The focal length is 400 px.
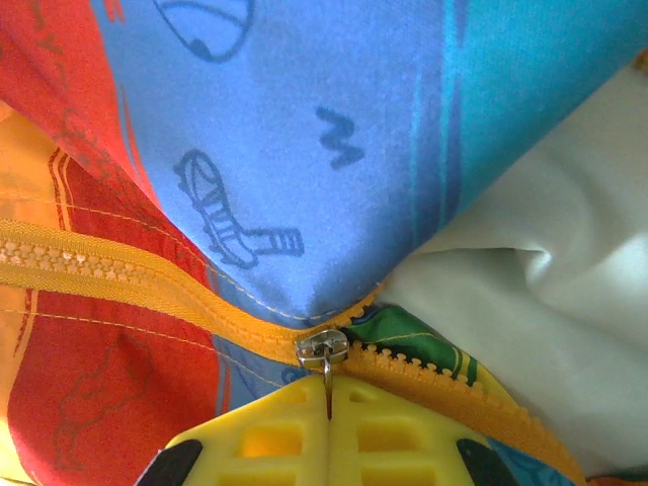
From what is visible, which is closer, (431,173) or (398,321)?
(431,173)

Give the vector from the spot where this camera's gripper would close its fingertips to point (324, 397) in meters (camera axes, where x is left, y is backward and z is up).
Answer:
(0.001, 0.015, 0.006)

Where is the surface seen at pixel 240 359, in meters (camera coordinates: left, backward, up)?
(0.022, -0.105, -0.030)

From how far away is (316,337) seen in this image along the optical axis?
8.9 centimetres

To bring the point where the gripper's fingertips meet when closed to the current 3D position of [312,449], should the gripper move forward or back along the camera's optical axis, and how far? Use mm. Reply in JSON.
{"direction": "back", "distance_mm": 31}

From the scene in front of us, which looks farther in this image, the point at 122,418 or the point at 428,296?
the point at 122,418

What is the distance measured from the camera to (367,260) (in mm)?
73

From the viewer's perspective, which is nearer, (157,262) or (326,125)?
(326,125)

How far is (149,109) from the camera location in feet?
0.234

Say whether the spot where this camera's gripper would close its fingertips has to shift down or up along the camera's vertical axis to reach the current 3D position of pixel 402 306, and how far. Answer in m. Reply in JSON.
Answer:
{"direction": "up", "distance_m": 0.022}

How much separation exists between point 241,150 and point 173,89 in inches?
0.60

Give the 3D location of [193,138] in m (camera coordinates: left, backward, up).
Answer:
(0.023, -0.070, 0.019)

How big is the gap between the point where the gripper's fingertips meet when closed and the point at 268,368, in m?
0.017

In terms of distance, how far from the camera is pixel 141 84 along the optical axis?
0.069 m

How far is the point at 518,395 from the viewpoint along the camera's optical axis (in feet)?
0.291

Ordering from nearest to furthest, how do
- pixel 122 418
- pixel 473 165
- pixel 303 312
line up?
1. pixel 473 165
2. pixel 303 312
3. pixel 122 418

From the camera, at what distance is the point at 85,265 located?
0.110m

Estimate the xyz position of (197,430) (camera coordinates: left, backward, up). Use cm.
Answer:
(2.1, -6.7, -3.1)

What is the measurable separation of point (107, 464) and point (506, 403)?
104mm

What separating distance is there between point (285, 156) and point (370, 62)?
20 mm

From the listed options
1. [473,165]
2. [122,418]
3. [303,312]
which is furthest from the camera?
[122,418]

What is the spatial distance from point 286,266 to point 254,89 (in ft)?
0.110

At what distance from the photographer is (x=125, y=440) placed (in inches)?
4.28

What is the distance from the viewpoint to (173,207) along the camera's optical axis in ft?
0.263

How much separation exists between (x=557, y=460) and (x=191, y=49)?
0.111 meters

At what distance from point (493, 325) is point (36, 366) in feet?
0.390

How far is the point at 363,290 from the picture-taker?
0.081 metres
